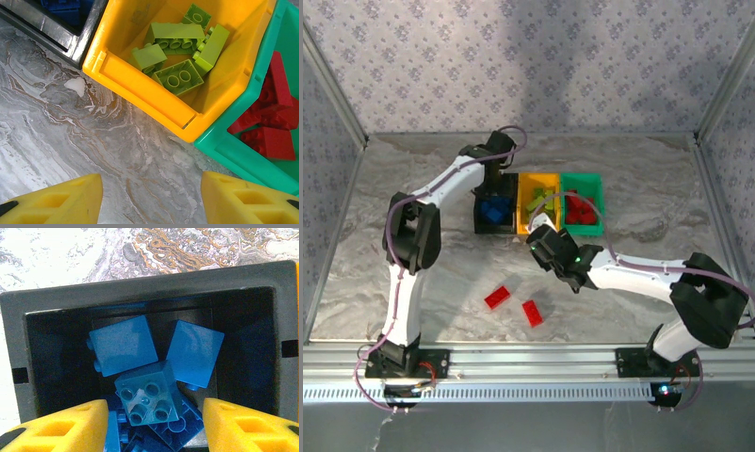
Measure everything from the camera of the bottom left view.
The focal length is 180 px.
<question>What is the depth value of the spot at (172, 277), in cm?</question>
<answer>Approximately 7.3cm.</answer>
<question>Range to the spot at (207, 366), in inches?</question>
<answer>Approximately 4.6in.</answer>
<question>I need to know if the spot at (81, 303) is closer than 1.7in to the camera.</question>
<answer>No.</answer>
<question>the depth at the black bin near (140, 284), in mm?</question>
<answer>Approximately 73mm.</answer>
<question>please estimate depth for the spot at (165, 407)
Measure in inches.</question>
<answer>Approximately 4.1in.</answer>
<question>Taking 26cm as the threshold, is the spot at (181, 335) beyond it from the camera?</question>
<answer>No.</answer>
